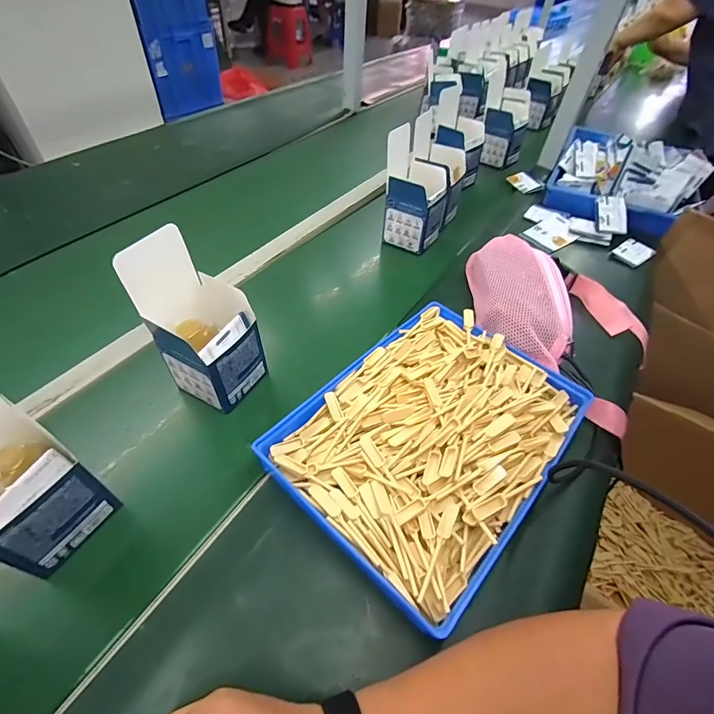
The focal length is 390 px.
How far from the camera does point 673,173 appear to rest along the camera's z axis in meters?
0.76

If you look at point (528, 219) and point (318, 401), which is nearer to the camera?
point (318, 401)

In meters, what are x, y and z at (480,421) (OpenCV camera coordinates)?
(0.129, 0.067, 0.408)

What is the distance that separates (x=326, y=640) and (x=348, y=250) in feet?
4.72

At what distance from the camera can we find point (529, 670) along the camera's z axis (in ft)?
0.86

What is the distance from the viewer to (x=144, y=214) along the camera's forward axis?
3.258ft

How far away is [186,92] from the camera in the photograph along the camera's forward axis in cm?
209.1

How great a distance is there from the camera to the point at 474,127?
85.2cm

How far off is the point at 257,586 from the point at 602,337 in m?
0.56

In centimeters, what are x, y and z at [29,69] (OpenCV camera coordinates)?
(-135.8, -119.0, 161.6)

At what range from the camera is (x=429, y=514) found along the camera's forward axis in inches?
14.21

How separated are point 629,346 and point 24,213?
1087 mm

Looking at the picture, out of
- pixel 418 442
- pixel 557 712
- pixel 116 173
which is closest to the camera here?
pixel 557 712

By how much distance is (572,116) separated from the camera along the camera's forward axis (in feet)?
2.87

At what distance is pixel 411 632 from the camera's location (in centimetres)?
33.3

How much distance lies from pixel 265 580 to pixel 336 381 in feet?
0.69

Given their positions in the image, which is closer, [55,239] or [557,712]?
[557,712]

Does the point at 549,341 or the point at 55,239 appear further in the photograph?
the point at 55,239

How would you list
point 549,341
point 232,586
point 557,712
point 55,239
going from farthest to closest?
1. point 55,239
2. point 549,341
3. point 232,586
4. point 557,712

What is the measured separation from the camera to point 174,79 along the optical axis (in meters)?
2.02

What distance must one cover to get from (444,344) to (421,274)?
0.28 metres

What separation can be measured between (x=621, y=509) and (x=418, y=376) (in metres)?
0.64

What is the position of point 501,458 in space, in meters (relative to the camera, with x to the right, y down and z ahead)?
(0.141, 0.099, 0.380)
